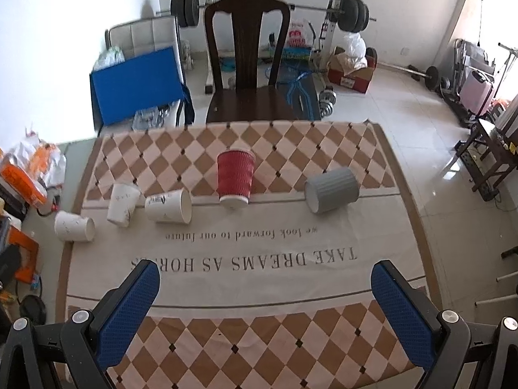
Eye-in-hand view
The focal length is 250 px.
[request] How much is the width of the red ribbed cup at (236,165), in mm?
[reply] 76
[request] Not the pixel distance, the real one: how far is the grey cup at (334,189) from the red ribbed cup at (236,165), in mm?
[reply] 213
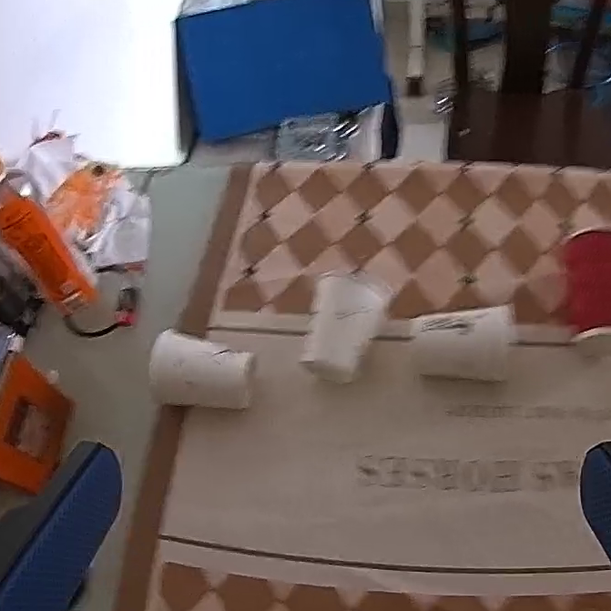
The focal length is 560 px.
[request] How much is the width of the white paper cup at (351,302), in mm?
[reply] 61
